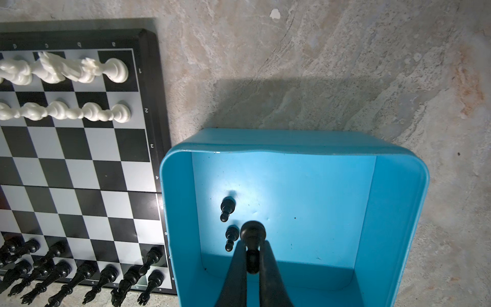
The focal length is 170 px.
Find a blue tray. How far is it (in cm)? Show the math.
Position in the image: (398, 186)
Edge pixels: (168, 217), (419, 217)
Size in the image = 419 - 168 = 251 px
Actual size ~ 18.5 cm
Distance from the camera = focal length * actual size / size in the image = 170 * 18.5 / 251 = 12.5 cm
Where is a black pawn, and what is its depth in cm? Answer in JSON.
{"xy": [252, 232], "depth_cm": 10.0}
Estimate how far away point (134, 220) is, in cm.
19.6
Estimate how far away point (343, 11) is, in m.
0.140
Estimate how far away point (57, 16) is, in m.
0.160
